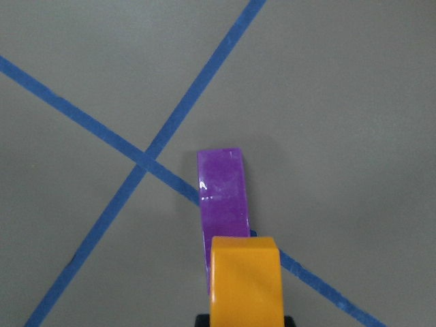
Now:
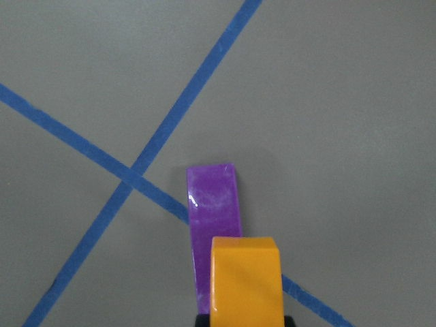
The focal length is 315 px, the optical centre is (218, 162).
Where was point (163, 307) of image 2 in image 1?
[174, 282]
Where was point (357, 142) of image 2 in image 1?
[357, 130]
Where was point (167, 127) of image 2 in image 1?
[178, 114]
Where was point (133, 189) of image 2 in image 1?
[147, 171]
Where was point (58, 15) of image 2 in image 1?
[78, 9]
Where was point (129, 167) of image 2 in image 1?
[144, 151]
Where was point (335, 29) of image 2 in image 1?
[338, 23]
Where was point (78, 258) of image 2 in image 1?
[95, 235]
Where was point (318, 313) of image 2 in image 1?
[318, 290]
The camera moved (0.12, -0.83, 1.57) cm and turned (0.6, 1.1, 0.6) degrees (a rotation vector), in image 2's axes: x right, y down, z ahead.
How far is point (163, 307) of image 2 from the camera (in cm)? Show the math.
In image 1: (174, 282)
Lens distortion: small
With the camera's turn undone = (174, 282) rotated by (-0.6, -1.1, -0.6) degrees = (169, 287)
Disparity in y = 287 − 307 = -20 px
Pixels from centre = 287 − 162 = 125 px
Depth = (focal length × move down − pixels from centre × move ahead) ÷ disparity = (315 × (-0.83) − 125 × 1.57) ÷ (-20) = (-261.45 − 196.25) ÷ (-20) = -457.7 ÷ (-20) = 22.9 cm
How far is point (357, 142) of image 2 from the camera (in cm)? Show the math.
In image 1: (357, 130)
Lens distortion: small
With the camera's turn undone = (357, 130) rotated by (-0.6, -1.1, -0.6) degrees = (349, 132)
Disparity in y = 132 − 142 = -10 px
Pixels from centre = 132 − 162 = -30 px
Depth = (focal length × move down − pixels from centre × move ahead) ÷ disparity = (315 × (-0.83) − (-30) × 1.57) ÷ (-10) = (-261.45 − (-47.1)) ÷ (-10) = -214.35 ÷ (-10) = 21.4 cm
